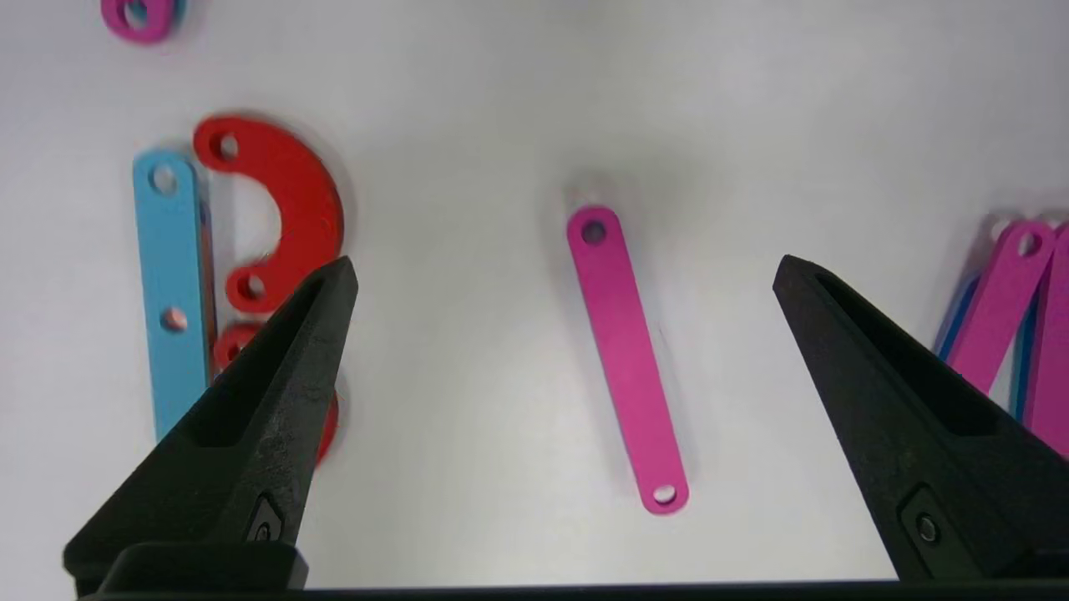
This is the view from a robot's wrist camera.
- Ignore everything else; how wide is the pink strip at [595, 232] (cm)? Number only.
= 2.0
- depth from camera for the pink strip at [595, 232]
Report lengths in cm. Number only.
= 19.9
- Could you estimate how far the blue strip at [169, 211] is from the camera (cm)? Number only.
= 18.4
